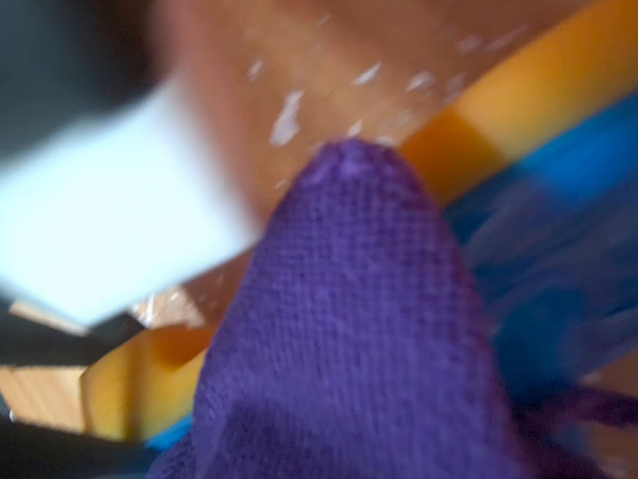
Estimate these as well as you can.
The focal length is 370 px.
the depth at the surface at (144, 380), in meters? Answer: Maybe 0.099m.
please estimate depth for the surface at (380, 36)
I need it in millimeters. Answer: Estimated at 144mm.
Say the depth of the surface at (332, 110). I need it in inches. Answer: 5.9in or so.
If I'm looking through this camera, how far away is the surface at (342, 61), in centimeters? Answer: Depth: 14.7cm.
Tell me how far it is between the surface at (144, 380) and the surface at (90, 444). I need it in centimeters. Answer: It comes to 2.1cm.
